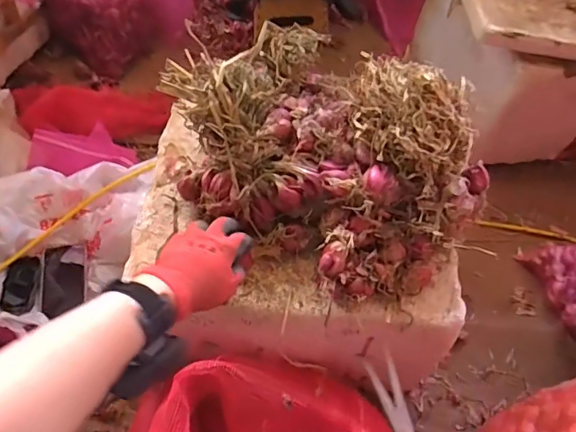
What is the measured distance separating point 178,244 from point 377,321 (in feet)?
0.909

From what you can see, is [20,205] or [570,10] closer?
[20,205]

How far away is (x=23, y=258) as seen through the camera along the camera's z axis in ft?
2.845

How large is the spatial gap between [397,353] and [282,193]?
30.5 centimetres

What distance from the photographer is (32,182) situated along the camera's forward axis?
34.39 inches

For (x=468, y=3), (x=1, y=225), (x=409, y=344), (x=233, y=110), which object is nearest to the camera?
(x=233, y=110)

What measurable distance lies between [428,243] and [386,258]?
0.178 ft

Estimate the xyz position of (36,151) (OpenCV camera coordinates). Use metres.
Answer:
(-0.517, -0.133, 0.943)

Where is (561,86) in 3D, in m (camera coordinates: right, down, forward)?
(0.587, -0.279, 0.982)

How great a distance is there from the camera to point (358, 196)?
0.554 m

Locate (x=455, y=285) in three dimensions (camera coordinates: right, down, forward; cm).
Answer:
(22.7, 9.5, 62.1)

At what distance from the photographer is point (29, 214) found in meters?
0.867

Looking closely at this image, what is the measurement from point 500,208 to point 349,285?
2.584 ft

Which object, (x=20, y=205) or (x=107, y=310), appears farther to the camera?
(x=20, y=205)

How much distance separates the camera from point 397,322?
1.947 ft

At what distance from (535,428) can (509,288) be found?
0.411m

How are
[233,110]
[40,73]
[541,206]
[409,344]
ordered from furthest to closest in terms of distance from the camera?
[40,73] > [541,206] > [409,344] > [233,110]

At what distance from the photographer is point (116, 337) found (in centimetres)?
35.1

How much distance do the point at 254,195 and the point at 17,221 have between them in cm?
51.2

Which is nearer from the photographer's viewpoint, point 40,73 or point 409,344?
point 409,344

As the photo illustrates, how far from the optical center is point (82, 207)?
2.989ft

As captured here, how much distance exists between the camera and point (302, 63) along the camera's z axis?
0.607m

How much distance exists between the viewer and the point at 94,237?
35.16 inches
